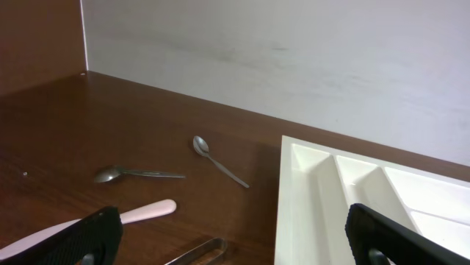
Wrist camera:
Is the slim silver utensil seen at (201, 147) on the gripper's right or left side?
The slim silver utensil seen at (201, 147)? left.
how far till the fingertips are even with the steel spoon seen at (111, 171)
Approx. 21.0 centimetres.
In which direction and by how much should the end effector translate sideways to align with the steel spoon seen at (111, 171)?
Probably 17.7 centimetres to the left.
Tell me the along-axis distance from the gripper's tips to the slim silver utensil seen at (201, 147).
31.4 centimetres or so.
